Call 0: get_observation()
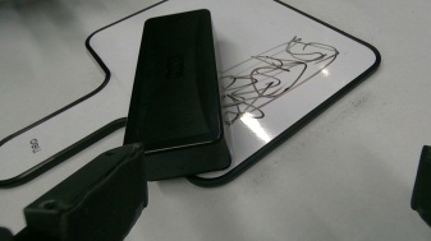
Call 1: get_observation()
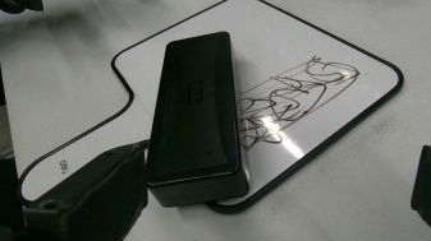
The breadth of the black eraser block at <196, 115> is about 0.049 m.
